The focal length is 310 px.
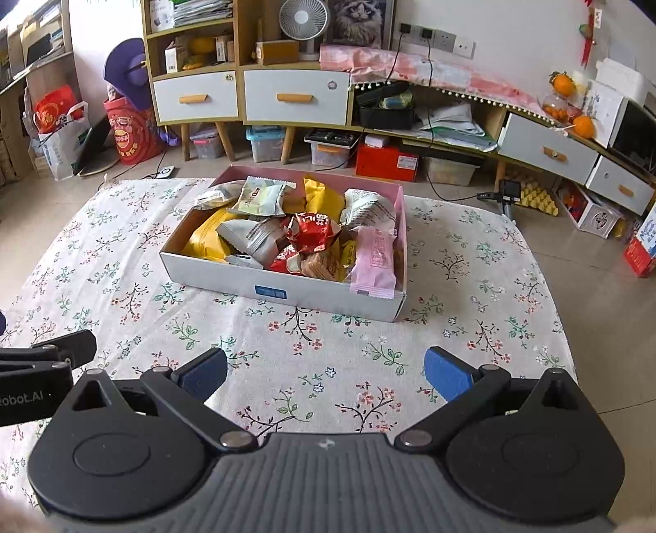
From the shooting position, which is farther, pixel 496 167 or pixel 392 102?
pixel 496 167

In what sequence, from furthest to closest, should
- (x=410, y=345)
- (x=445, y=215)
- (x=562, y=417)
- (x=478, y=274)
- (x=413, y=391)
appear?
(x=445, y=215), (x=478, y=274), (x=410, y=345), (x=413, y=391), (x=562, y=417)

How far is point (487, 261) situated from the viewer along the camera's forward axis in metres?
0.370

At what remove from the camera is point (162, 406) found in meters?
0.068

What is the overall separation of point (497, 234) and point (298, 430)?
395 mm

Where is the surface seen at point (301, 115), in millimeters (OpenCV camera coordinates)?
(-82, -572, 956)

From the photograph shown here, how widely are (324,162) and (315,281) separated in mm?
963

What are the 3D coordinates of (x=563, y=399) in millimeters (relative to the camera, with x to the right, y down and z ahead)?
(71, 35, 64)

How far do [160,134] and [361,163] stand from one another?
0.901 m

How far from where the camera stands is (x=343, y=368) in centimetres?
26.5

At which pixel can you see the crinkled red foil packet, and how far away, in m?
[311,231], 0.287 m

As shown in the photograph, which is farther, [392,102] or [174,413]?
[392,102]

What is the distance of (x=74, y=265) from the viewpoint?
333 mm

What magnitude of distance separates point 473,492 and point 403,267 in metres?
0.264

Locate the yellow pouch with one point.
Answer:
(208,242)

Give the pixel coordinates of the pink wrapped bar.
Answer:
[375, 263]

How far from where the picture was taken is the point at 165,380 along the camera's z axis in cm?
7.9

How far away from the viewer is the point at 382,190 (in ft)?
1.323

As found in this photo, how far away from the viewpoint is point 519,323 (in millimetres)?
305

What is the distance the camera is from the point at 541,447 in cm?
4.4
